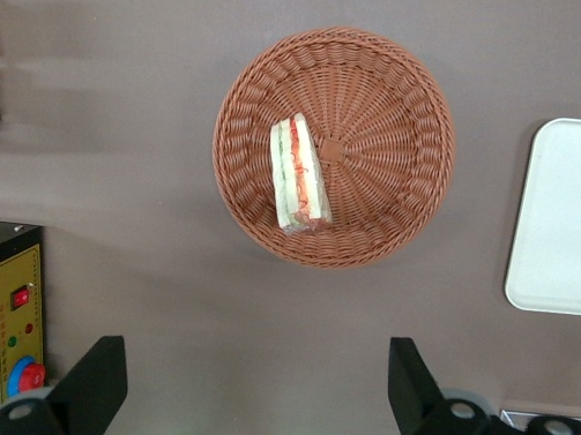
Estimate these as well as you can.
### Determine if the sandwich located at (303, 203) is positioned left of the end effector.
no

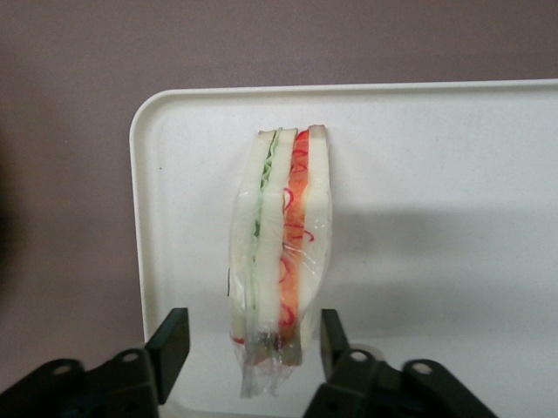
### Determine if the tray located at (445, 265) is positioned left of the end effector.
no

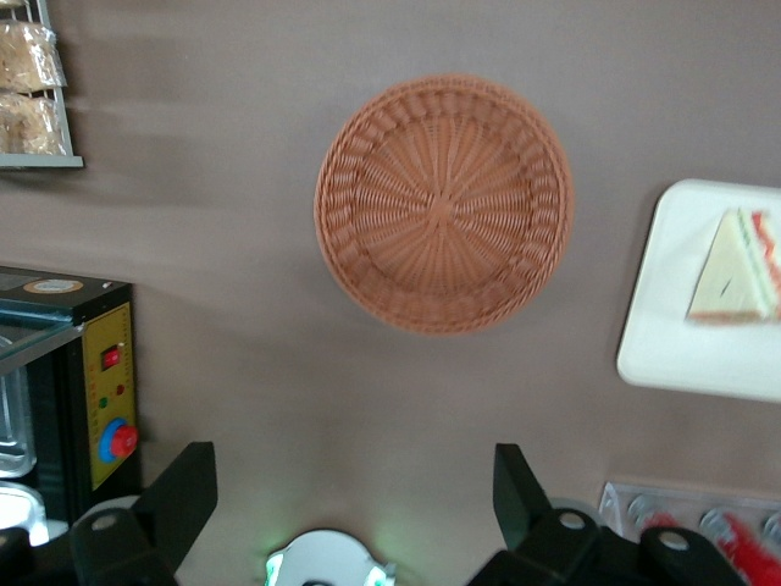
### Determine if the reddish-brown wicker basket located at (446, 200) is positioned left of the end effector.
no

